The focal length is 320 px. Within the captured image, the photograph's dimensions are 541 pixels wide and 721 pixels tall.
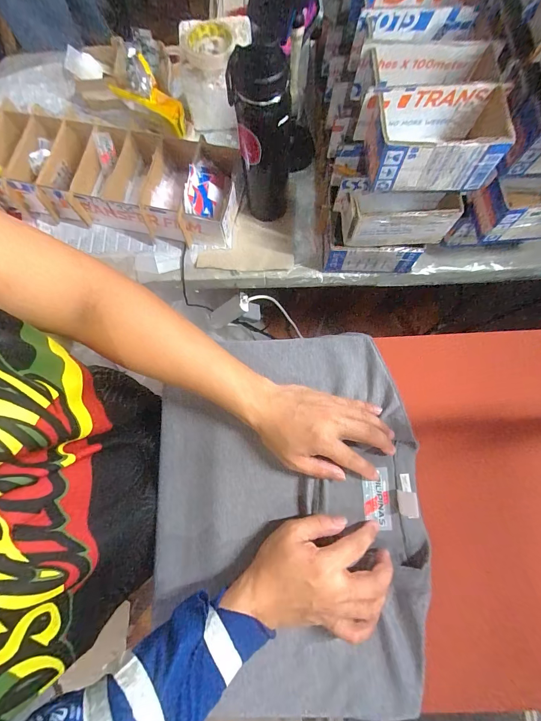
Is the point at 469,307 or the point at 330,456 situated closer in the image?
the point at 330,456

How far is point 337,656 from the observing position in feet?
1.10

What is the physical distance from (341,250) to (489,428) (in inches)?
13.05

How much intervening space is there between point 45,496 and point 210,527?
0.639 ft

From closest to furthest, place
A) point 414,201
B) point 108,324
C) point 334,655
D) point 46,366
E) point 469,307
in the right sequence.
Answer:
point 46,366 < point 108,324 < point 334,655 < point 414,201 < point 469,307

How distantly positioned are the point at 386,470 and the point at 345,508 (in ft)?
0.21

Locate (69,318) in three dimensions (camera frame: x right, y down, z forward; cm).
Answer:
(-17.7, -3.7, 28.3)

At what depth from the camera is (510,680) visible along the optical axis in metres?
0.33

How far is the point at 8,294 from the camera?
0.23 m

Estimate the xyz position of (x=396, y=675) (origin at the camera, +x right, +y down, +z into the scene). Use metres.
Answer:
(0.128, 0.319, 0.325)

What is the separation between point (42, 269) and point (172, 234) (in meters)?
0.40

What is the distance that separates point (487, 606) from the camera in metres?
0.35

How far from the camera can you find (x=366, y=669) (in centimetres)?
33.1

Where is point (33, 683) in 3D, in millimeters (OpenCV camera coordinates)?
(-152, 208, 207)

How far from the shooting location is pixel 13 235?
23.0 centimetres

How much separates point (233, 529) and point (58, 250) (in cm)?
33.3

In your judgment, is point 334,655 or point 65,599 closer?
point 65,599

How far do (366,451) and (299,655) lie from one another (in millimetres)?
221

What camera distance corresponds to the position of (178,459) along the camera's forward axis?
0.40 meters

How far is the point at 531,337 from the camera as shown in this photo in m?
0.42

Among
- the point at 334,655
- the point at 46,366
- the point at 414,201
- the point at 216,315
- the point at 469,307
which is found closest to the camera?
the point at 46,366

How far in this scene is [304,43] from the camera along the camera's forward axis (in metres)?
0.51
